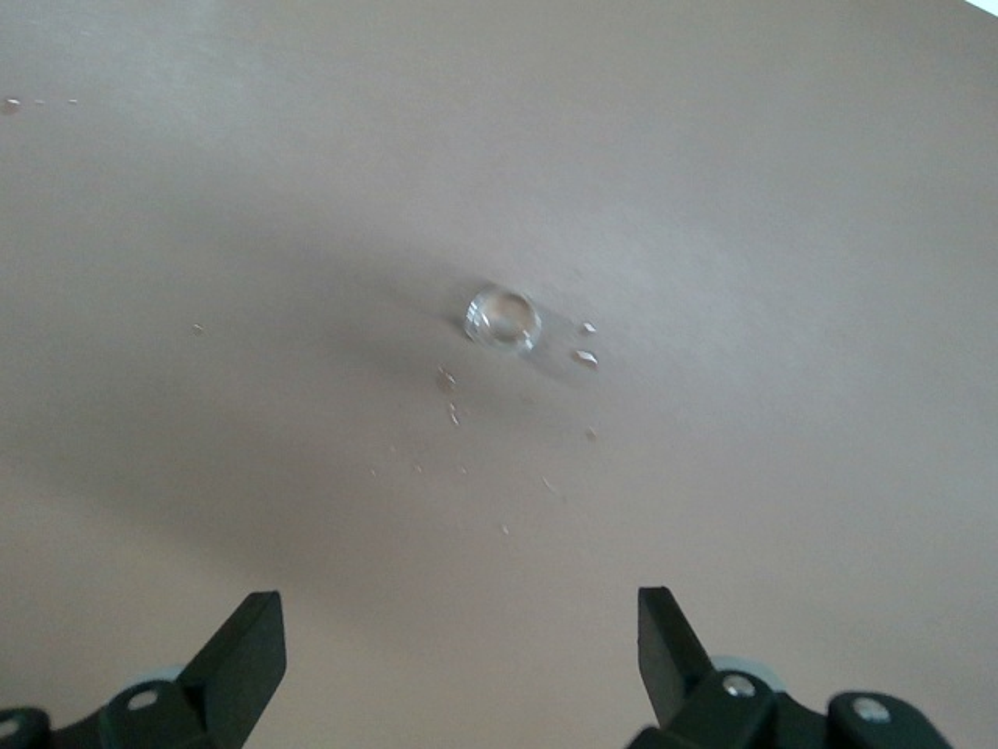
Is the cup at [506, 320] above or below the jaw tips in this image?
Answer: above
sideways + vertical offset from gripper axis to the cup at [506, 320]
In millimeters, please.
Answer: right: 16mm; up: 67mm
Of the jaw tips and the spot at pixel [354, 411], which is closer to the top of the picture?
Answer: the spot at pixel [354, 411]
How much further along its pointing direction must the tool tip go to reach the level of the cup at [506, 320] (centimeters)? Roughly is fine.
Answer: 33cm
